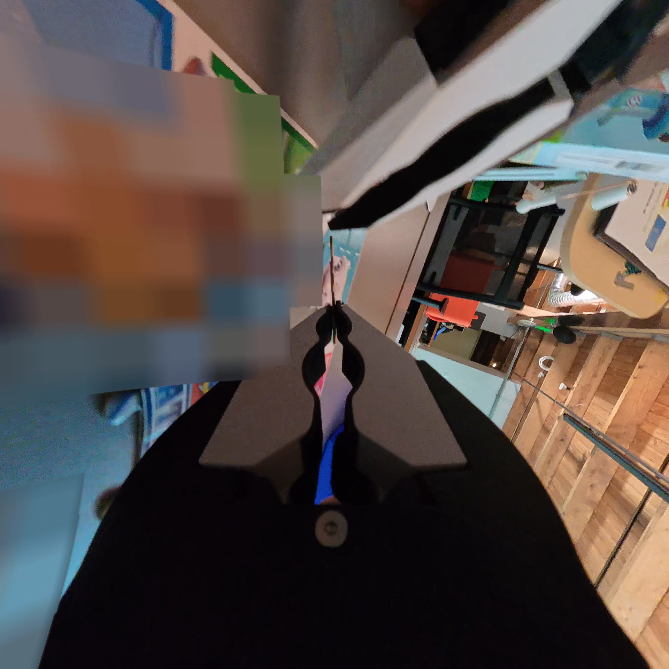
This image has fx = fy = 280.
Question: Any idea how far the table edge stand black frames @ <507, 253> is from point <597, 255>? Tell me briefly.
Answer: 42.9 in

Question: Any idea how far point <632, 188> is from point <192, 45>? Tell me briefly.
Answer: 13.5 in

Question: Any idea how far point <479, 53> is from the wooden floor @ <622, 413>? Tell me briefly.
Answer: 201.1 in

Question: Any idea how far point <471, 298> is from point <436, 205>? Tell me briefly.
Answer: 36.4 in

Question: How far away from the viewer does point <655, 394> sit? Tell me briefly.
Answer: Looks like 133.8 in.

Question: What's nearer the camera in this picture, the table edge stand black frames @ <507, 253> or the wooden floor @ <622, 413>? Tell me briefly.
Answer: The table edge stand black frames, I think.

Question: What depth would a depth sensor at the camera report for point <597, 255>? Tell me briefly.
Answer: Maybe 11.0 in.

